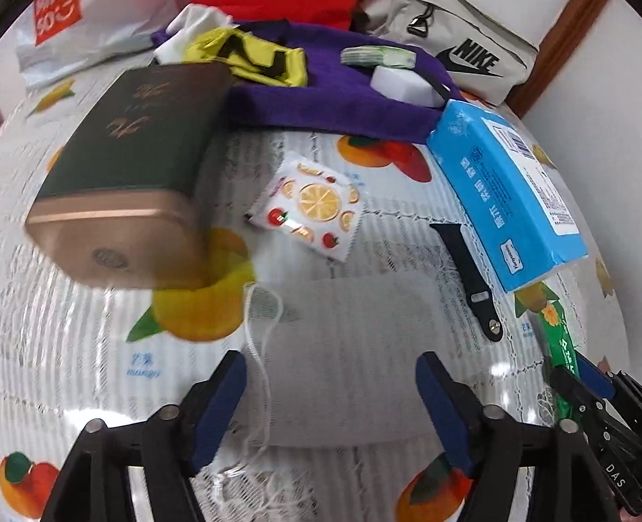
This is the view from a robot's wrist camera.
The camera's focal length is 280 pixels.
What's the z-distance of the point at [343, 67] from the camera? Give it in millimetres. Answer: The camera is 283 millimetres from the point at [343, 67].
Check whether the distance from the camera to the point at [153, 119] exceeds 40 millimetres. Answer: yes
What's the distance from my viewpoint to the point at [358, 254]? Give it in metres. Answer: The camera is 0.163 metres from the point at [358, 254].
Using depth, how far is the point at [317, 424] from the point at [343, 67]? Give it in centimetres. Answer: Around 35.2 centimetres, point to point.
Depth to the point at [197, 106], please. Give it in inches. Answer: The point at [197, 106] sits about 4.2 inches away.
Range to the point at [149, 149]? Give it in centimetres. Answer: That's 8.8 centimetres.
